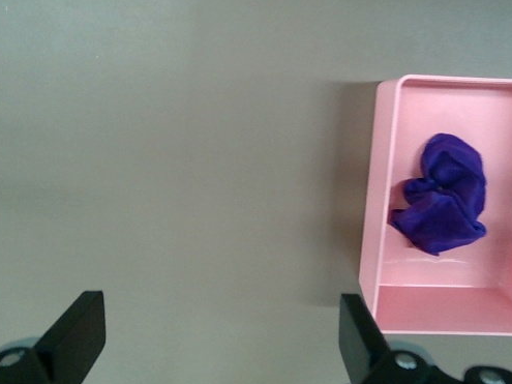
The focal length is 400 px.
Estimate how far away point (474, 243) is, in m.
0.579
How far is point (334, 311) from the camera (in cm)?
60.2
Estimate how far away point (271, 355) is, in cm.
61.8
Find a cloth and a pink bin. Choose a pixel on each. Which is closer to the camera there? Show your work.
Cloth: pixel (447, 199), depth ≈ 50.5 cm
Pink bin: pixel (500, 285), depth ≈ 59.1 cm
Compare the depths: 50.5 < 59.1
Closer to the camera: cloth
